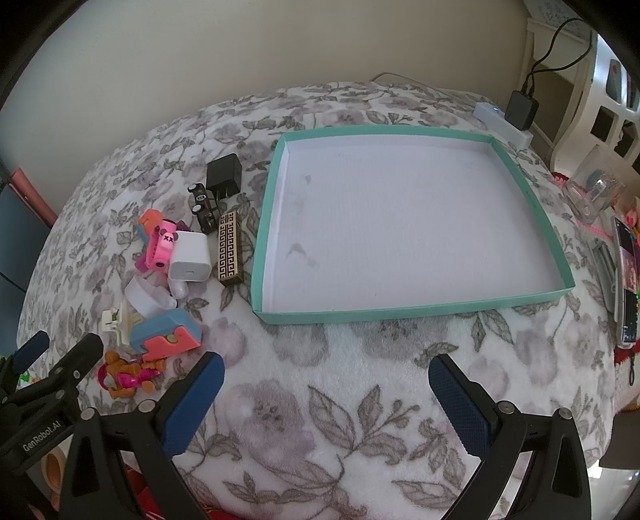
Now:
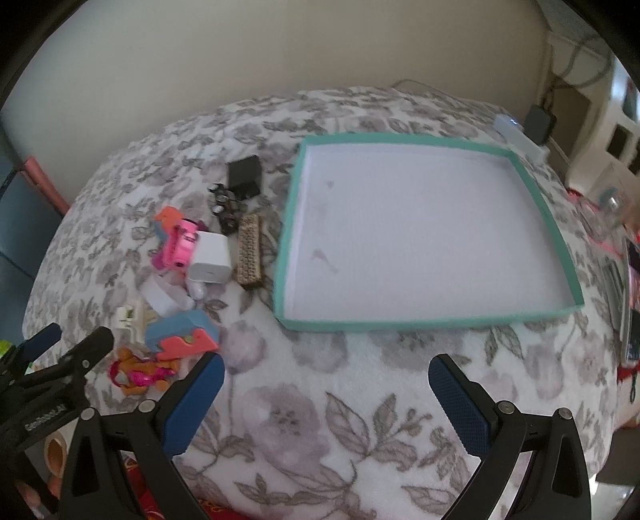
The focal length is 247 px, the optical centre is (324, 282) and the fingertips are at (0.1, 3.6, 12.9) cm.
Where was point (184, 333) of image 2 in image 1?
[166, 332]
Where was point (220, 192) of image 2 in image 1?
[199, 191]
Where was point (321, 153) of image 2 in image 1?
[298, 148]
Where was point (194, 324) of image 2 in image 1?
[176, 323]
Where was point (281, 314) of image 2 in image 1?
[259, 308]
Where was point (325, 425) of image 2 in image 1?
[309, 420]
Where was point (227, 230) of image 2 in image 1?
[207, 228]
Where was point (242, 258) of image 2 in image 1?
[221, 255]
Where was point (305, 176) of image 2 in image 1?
[283, 172]
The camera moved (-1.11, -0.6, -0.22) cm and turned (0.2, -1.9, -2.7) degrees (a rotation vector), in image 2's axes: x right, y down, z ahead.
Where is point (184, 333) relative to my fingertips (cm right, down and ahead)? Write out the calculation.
In image 1: (166, 332)
Lens distortion: too large to triangulate
Depth ≈ 17.6 cm
Right of the camera ≈ -11.5 cm
Down from the camera ≈ 4.2 cm
Offset = (right, down, depth) − fingertips = (-11.5, 4.2, 17.6) − (0.1, 3.6, 12.9) = (-11.6, 0.6, 4.7) cm
Between the fingers? no
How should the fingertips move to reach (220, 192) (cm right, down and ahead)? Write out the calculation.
In image 1: (199, 191)
Lens distortion: too large to triangulate
Depth ≈ 25.1 cm
Right of the camera ≈ -11.9 cm
Down from the camera ≈ -10.3 cm
Offset = (right, down, depth) − fingertips = (-11.9, -10.3, 25.1) − (0.1, 3.6, 12.9) = (-12.0, -13.9, 12.2) cm
Between the fingers? no
